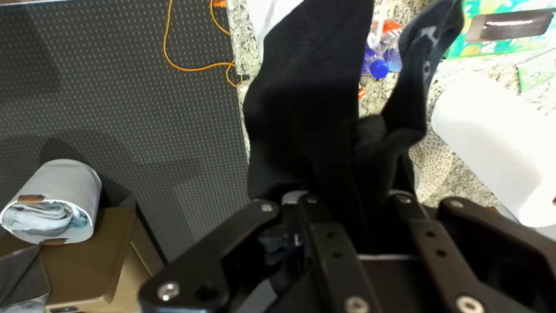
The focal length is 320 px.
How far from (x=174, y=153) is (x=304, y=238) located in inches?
74.87

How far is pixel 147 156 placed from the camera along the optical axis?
1886 mm

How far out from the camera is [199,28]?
57.06 inches

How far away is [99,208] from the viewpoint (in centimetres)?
205.5

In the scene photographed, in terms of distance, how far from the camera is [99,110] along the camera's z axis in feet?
5.436

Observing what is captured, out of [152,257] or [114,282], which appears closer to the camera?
[114,282]

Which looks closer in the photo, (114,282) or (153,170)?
(114,282)

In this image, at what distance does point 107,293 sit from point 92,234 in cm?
40.8

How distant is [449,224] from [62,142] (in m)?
2.061

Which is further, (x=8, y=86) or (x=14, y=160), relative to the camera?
(x=14, y=160)

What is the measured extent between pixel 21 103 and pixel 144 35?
2.417ft

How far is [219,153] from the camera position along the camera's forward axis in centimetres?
192.6

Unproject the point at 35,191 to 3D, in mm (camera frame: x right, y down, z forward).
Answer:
(-1223, 172, 1596)

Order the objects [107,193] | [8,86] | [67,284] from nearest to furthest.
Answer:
[8,86], [67,284], [107,193]

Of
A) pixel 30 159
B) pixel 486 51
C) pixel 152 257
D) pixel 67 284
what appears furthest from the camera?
pixel 152 257

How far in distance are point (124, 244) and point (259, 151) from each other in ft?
6.663

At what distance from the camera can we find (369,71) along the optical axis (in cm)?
59.6

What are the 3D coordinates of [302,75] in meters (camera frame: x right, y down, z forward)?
(0.010, -0.036, 0.140)

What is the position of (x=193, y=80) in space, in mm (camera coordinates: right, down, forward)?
(-437, -387, 1610)

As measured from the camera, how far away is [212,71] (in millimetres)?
1587

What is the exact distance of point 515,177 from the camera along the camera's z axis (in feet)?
1.679

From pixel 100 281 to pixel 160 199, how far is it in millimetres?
608

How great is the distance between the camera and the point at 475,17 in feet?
2.012
